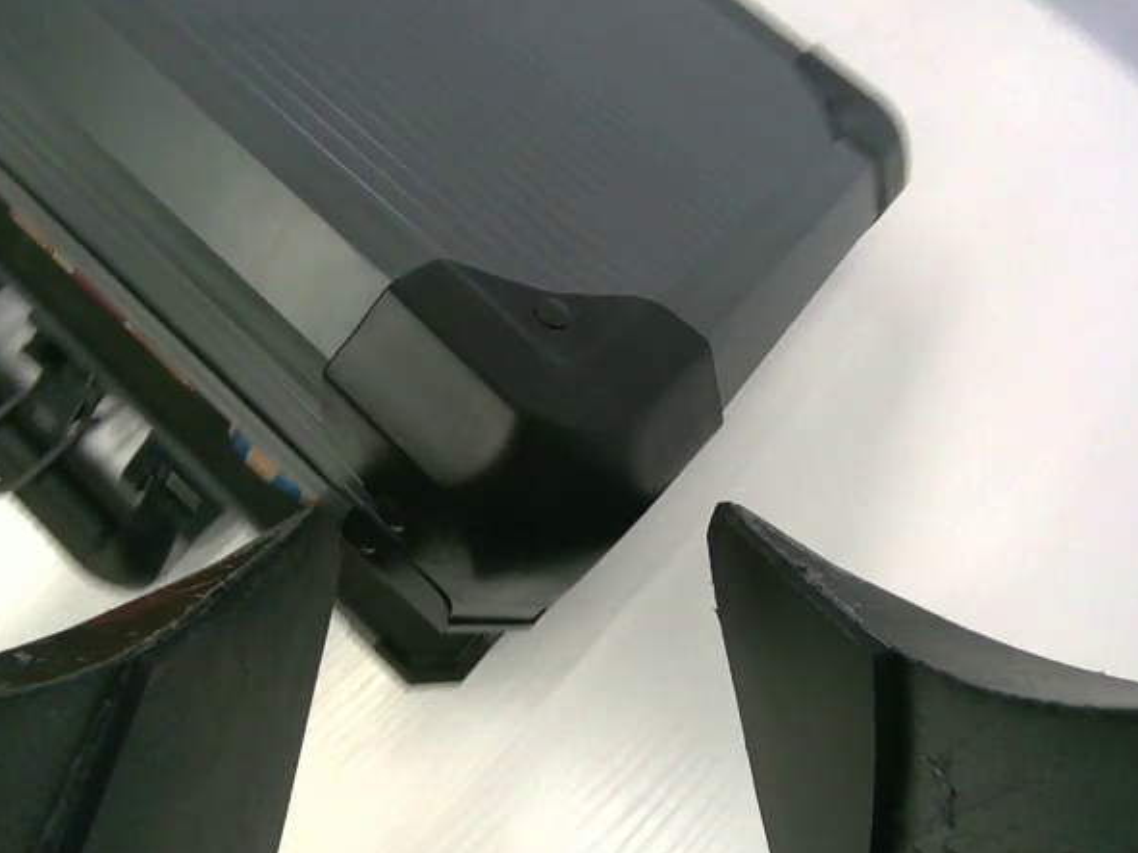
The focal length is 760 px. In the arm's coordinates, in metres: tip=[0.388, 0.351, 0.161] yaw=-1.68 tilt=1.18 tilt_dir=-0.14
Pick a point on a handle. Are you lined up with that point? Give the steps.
Handle: pixel (25, 434)
Going straight down, the gripper lands at: (507, 587)
Offset right in the picture ≈ -0.169 m
Offset up in the picture ≈ 0.049 m
Picture right, in the arm's axes = (cos(yaw), sin(yaw)) = (cos(-1.68), sin(-1.68)) = (-0.109, -0.994)
Picture up, in the arm's axes = (-sin(yaw), cos(yaw)) = (0.994, -0.109)
Move = offset right × picture right + offset up × picture up = -0.169 × (-0.109, -0.994) + 0.049 × (0.994, -0.109) = (0.067, 0.163) m
Goal = tip + move = (0.388, 0.351) + (0.067, 0.163) = (0.455, 0.514) m
Length of the move = √(0.067² + 0.163²) = 0.176 m
Lined up (within 0.02 m)? 0.176 ≥ 0.02, so no
